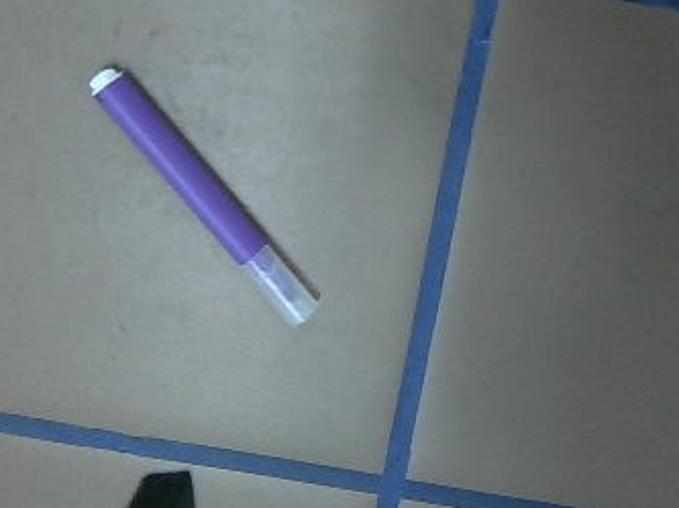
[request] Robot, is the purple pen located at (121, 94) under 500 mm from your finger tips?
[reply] Yes.
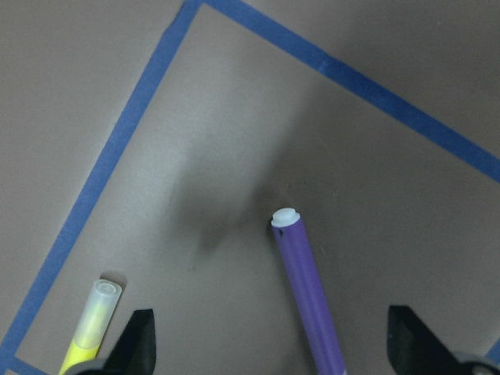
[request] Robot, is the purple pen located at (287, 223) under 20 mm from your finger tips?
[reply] No.
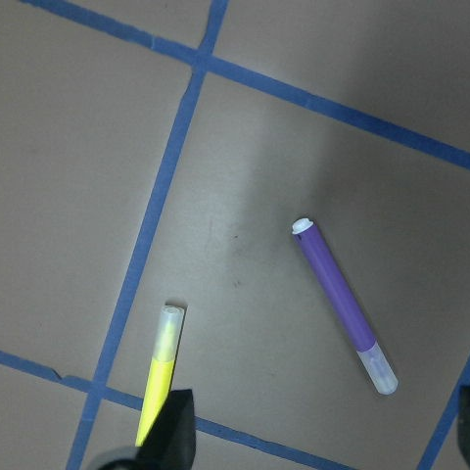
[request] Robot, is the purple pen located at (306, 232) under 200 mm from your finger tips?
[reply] Yes.
